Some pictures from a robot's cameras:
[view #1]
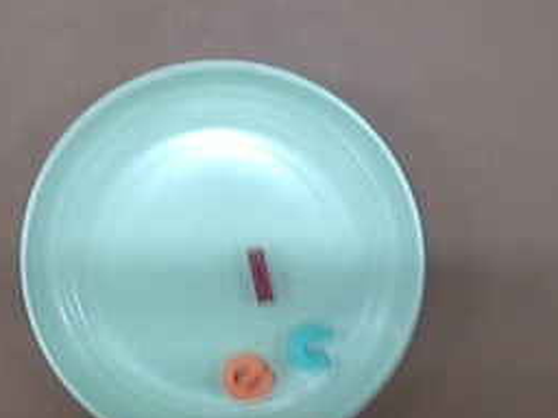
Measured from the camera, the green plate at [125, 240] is 0.43m away.
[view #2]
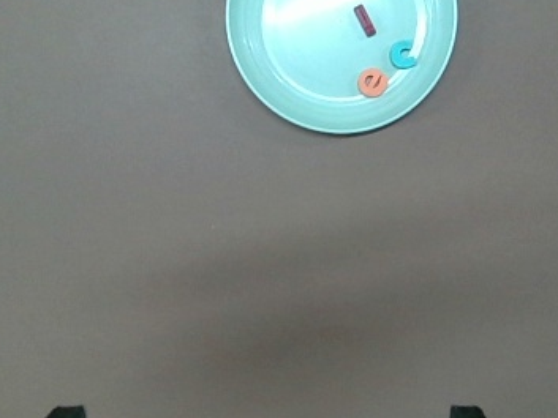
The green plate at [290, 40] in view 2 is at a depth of 0.53m.
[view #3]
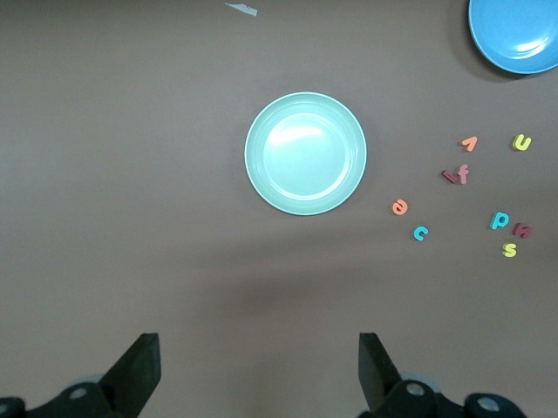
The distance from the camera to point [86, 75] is 0.55m.
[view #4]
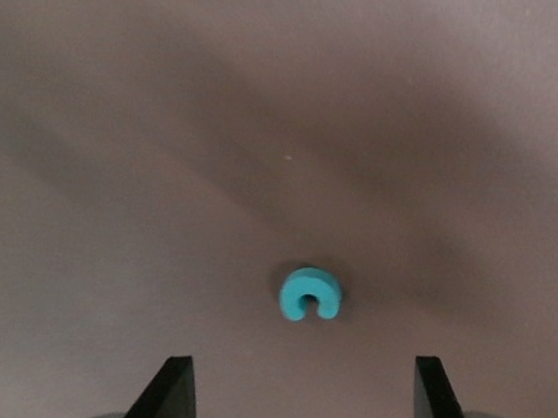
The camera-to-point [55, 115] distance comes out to 0.21m.
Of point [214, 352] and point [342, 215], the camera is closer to point [342, 215].
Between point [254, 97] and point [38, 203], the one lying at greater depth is point [38, 203].
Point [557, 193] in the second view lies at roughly 0.56m from the camera.
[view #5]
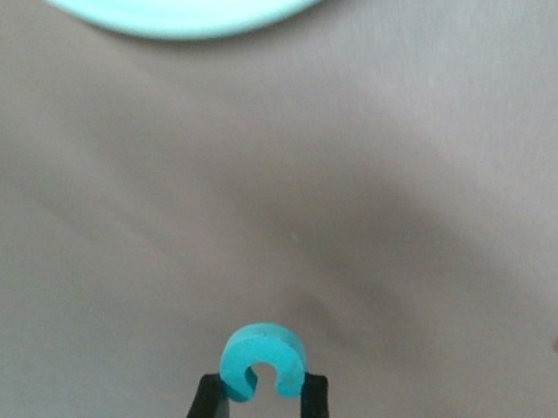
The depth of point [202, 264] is 0.23m.
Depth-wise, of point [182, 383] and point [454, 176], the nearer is point [454, 176].
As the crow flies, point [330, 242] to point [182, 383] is 0.10m.
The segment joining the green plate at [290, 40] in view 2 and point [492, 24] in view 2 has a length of 0.18m.
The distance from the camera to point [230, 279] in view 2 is 0.58m.
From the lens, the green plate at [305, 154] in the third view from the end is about 0.56m away.
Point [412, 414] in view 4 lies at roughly 0.24m from the camera.
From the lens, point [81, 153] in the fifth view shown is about 0.23m away.
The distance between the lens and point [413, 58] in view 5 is 0.20m.
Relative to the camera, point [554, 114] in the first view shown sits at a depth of 0.44m.
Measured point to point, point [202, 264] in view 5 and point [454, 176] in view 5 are 0.11m apart.
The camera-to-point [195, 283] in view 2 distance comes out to 0.58m.
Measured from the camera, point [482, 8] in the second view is 0.53m away.
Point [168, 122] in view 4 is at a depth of 0.21m.
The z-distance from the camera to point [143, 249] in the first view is 0.43m.
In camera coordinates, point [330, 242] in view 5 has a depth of 0.22m.
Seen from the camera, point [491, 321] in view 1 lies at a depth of 0.45m.
